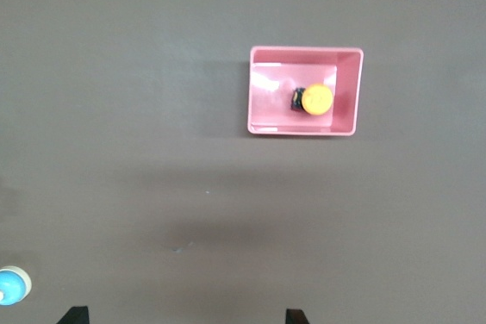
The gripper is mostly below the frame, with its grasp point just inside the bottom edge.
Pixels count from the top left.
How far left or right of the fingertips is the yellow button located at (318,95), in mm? 148 millimeters right.
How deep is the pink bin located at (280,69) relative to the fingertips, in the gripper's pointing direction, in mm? I'd say 354 millimeters.
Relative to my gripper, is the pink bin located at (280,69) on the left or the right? That's right.
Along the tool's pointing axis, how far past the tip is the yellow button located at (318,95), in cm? 27.7 centimeters forward.
